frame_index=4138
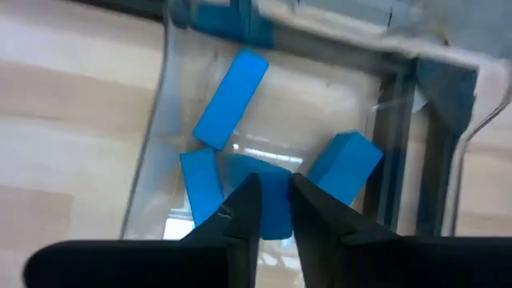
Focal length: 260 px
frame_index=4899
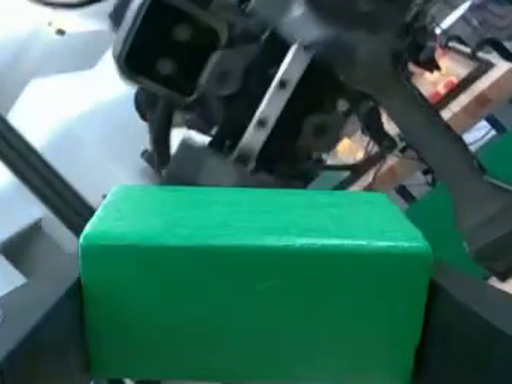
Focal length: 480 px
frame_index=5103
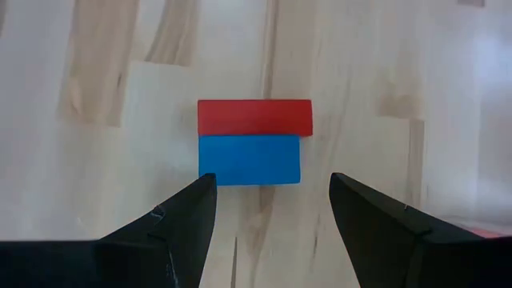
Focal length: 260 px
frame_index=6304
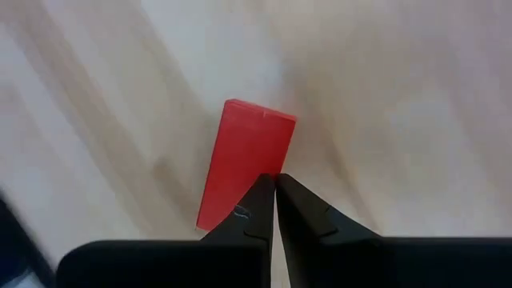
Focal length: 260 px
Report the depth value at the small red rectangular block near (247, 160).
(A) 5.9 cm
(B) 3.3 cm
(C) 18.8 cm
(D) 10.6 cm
D
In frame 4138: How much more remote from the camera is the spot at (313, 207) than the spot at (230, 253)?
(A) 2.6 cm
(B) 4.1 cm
B
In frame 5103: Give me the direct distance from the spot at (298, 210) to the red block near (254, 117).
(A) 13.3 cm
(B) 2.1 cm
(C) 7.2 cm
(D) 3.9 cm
C
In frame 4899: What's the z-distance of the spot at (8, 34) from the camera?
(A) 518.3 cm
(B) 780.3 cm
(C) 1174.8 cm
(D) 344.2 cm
D
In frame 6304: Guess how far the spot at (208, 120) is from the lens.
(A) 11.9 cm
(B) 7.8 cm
A
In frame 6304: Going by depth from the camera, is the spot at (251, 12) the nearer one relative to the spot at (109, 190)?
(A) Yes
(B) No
A
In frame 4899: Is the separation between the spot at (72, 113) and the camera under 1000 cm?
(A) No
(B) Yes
B
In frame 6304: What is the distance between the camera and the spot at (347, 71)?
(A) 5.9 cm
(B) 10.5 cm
B
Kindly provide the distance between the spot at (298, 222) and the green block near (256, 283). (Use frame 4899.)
1.5 cm
